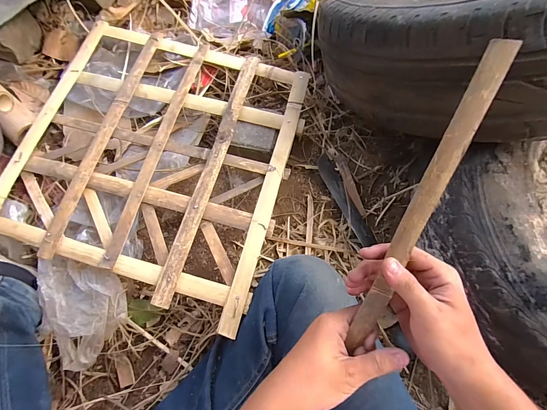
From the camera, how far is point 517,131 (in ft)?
1.275

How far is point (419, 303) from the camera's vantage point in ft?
0.802

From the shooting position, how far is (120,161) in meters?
0.599

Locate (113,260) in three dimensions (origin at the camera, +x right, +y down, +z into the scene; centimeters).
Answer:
(-27.0, 9.4, 49.4)

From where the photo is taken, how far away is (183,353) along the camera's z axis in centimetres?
53.9

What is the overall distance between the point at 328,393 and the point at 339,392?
11 mm

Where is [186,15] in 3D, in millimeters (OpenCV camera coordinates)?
(-223, -485, 761)

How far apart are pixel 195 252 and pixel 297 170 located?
26.7cm

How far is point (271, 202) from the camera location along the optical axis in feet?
1.747

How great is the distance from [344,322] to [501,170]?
322 millimetres

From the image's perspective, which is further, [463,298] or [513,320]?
[513,320]

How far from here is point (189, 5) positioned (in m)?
0.754

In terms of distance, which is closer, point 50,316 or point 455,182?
point 455,182

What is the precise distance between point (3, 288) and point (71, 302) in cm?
10.2

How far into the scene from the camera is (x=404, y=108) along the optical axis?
439 millimetres

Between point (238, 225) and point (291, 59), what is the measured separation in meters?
0.443

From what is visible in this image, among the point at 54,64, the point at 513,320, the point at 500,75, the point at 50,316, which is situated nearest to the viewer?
the point at 500,75

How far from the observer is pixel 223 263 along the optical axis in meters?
0.503

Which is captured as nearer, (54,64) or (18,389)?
(18,389)

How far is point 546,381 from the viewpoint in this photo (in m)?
0.406

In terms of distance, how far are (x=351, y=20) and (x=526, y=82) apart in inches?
9.23

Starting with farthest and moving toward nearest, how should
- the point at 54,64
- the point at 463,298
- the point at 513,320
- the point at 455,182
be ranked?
the point at 54,64 > the point at 455,182 > the point at 513,320 > the point at 463,298

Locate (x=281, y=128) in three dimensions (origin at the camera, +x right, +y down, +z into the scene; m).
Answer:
(0.014, -0.150, 0.587)
